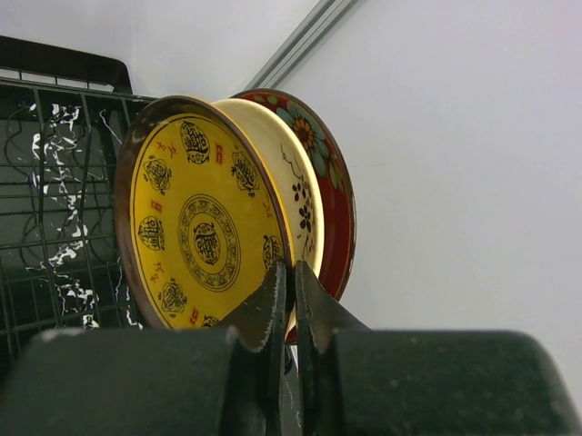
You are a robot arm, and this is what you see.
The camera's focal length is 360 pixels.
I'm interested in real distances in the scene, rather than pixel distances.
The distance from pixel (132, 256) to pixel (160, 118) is 8.8 cm.
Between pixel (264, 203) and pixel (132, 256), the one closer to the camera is pixel (264, 203).
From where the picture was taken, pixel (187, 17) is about 42.1 cm away.
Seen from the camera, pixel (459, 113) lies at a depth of 37.3 cm.
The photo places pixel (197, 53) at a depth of 48.2 cm.
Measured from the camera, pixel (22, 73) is 41.4 cm away.
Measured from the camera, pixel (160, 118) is 18.8 cm away.
